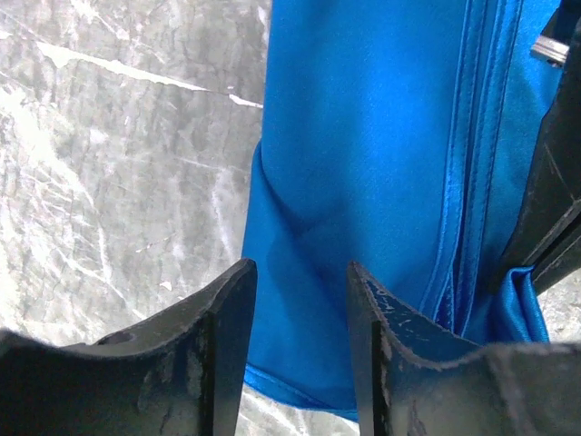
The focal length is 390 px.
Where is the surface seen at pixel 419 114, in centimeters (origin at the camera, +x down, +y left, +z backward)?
(-4.4, -5.6, -16.4)

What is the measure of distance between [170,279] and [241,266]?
0.09 metres

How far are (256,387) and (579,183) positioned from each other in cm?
13.8

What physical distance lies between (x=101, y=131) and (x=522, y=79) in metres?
0.20

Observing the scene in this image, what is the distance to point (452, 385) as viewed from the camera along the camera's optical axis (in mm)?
40

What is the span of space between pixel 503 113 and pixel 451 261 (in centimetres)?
6.4

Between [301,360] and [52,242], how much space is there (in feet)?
0.51

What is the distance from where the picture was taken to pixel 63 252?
0.22 meters

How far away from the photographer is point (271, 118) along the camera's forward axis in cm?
17.8

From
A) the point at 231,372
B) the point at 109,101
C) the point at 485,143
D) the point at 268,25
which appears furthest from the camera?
the point at 109,101

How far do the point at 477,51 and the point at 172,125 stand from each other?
14.5cm

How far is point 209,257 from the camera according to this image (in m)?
0.20

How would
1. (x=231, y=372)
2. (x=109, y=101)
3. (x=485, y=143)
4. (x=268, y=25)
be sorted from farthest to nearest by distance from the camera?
(x=109, y=101) → (x=268, y=25) → (x=485, y=143) → (x=231, y=372)

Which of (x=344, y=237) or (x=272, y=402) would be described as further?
(x=272, y=402)

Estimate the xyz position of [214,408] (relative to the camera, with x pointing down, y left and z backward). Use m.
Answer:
(0.041, 0.016, -0.085)

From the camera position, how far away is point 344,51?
17.0 cm

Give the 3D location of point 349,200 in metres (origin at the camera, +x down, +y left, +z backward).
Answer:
(-0.008, -0.026, -0.171)

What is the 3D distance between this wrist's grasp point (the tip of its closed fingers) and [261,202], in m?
0.04

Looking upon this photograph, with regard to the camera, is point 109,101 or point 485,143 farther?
point 109,101

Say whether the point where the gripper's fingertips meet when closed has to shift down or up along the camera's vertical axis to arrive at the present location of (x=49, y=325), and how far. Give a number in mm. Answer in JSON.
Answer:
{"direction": "down", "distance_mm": 42}

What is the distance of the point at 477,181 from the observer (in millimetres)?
157

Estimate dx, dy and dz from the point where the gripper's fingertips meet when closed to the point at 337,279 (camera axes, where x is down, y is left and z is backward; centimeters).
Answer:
(0.8, -1.7, -2.1)

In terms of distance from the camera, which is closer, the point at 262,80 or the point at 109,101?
the point at 262,80

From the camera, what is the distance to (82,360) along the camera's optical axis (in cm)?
4.3

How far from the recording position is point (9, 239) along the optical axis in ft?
0.76

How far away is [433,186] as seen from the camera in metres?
0.16

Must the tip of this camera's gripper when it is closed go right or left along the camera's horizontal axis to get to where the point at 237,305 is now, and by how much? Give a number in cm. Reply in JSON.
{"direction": "left", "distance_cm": 1.8}
